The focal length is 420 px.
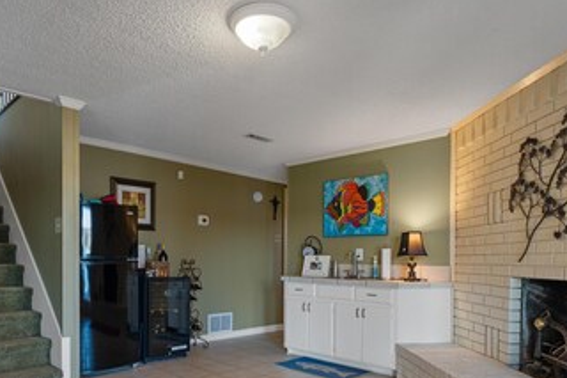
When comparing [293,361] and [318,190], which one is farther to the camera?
[318,190]

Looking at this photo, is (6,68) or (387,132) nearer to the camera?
(6,68)

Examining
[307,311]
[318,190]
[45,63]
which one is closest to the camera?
[45,63]

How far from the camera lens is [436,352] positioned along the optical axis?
133 inches

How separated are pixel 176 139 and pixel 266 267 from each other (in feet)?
8.07

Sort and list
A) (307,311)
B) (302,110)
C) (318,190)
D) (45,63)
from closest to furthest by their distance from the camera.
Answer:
1. (45,63)
2. (302,110)
3. (307,311)
4. (318,190)

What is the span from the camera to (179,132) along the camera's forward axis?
436 cm

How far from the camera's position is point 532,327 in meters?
2.93

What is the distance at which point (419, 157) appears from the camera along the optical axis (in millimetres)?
4398

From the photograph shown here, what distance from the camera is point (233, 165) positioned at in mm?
5842

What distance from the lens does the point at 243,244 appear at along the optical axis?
19.4ft

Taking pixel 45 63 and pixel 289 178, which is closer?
pixel 45 63

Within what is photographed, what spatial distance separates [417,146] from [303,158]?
1444 millimetres

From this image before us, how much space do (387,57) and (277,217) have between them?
3994 millimetres

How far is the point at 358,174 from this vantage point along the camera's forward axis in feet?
16.0

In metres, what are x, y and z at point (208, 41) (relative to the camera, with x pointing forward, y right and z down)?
(2.57, -0.45, -0.81)

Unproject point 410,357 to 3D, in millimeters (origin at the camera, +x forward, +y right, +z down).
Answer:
(3385, 1056, 1435)

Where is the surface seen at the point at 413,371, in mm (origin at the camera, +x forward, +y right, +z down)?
(3295, 1063, 1519)

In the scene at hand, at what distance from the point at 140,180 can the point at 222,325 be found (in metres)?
2.19

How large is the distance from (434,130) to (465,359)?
2.16 meters

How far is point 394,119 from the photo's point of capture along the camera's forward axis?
3.94 m

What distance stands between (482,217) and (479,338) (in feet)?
3.24

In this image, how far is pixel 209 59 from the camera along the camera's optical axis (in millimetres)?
2788
